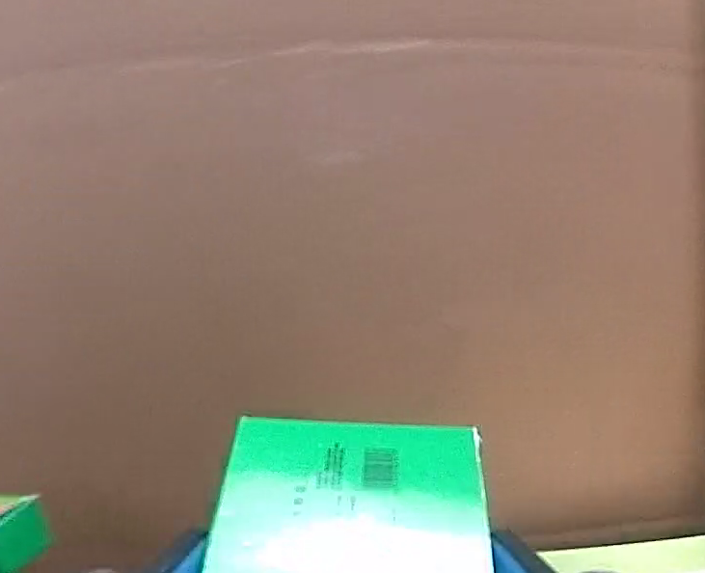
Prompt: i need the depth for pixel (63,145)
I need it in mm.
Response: 282

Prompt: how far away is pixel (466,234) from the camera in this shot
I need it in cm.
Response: 28.4

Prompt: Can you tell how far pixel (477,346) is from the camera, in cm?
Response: 29.0

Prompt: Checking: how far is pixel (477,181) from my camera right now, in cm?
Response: 28.1

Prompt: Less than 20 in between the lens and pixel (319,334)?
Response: yes

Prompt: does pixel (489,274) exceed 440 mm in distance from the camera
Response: no

